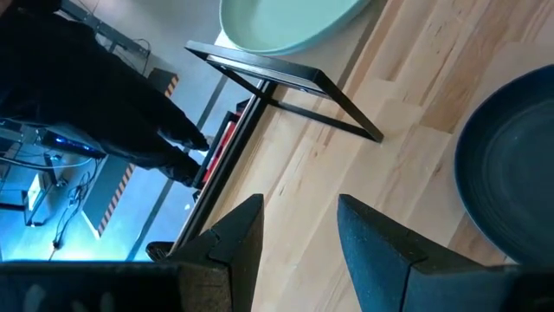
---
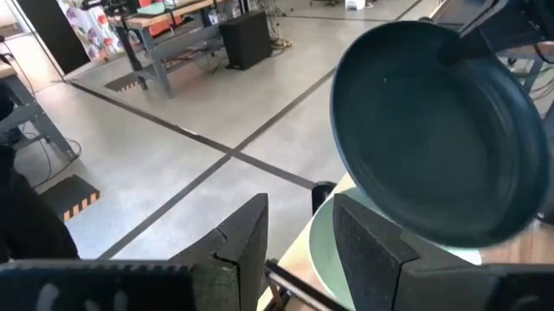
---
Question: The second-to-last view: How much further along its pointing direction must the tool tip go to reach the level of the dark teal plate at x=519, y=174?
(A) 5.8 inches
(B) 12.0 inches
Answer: (A) 5.8 inches

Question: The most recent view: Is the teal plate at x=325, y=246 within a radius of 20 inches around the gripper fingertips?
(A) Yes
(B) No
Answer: (A) Yes

